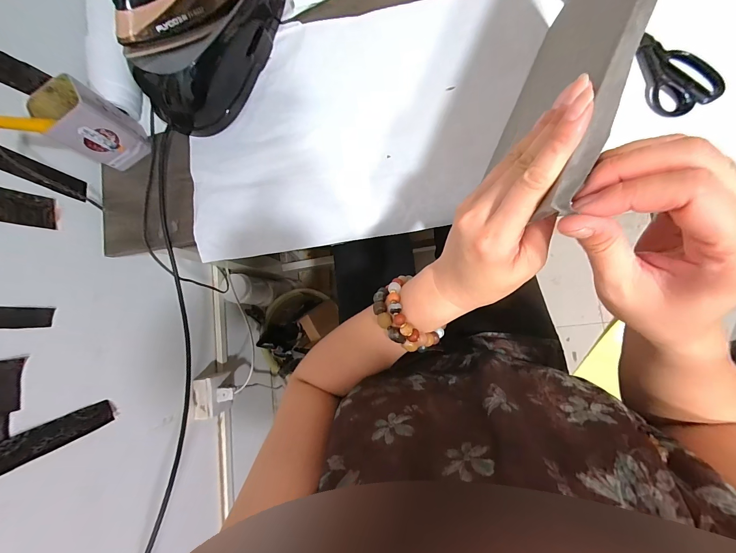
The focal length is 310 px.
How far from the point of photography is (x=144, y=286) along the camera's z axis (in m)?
0.632

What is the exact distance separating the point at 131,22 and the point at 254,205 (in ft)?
0.813

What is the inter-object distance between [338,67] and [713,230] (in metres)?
0.494

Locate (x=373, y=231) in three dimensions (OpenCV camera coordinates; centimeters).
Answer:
(0.8, -6.6, 46.0)

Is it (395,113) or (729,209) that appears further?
(395,113)

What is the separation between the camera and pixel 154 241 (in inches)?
20.27

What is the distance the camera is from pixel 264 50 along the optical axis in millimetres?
478

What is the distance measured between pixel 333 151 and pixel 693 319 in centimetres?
42.8

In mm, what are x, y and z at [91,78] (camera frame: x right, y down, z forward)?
(-422, -302, 476)

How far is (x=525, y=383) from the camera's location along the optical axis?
0.282 m

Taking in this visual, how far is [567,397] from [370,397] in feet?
0.552

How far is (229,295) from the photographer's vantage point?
792 mm

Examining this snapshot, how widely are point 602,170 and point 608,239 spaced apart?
0.036m

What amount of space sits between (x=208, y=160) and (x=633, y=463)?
58.9cm

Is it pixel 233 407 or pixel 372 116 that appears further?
pixel 233 407

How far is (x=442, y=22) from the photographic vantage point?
46.6 cm

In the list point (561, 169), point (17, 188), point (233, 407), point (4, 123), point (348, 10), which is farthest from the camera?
point (233, 407)

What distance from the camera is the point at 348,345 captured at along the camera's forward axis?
1.147 ft

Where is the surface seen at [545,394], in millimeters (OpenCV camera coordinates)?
(153, 101, 268)

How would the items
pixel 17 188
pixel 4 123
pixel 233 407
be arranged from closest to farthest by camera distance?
pixel 4 123 < pixel 17 188 < pixel 233 407

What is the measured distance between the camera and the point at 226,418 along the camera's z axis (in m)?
0.794

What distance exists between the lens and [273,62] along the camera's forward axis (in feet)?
1.575

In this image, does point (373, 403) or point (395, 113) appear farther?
point (395, 113)
